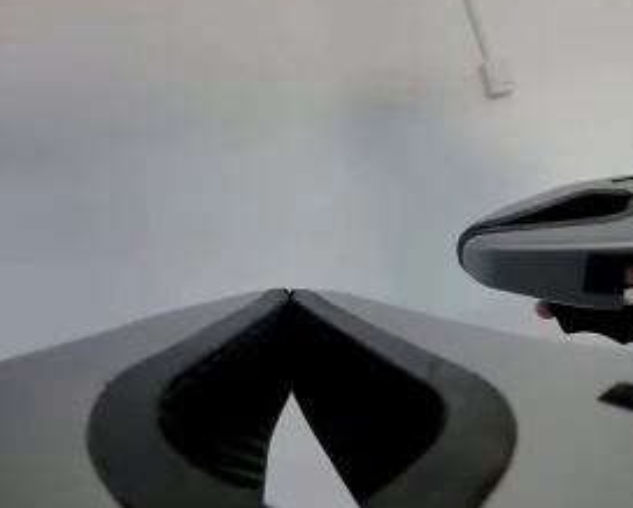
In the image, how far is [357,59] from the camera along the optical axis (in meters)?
0.735

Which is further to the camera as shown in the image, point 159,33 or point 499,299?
point 499,299

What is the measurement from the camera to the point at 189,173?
75.0 centimetres

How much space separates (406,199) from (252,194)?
35.1 centimetres

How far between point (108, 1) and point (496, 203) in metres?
1.124

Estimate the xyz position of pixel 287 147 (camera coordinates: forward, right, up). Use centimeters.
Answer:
(76.0, -6.5, 23.3)

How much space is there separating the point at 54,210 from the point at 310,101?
67.8 cm

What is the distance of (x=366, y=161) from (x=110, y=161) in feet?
1.972

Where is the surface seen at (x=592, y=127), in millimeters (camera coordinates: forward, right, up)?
(813, 781, 287)

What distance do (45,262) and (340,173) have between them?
748 millimetres

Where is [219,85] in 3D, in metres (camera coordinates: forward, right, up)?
(0.718, -0.224, 0.377)

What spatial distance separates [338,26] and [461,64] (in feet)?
1.086

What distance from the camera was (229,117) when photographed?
2.412 feet

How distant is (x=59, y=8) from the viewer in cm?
62.8

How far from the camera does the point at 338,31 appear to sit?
71.7 centimetres

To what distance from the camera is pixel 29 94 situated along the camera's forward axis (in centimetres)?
66.7

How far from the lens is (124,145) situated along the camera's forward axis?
722mm

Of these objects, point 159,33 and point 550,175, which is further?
point 550,175

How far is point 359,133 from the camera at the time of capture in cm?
76.9

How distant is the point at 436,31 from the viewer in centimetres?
73.7
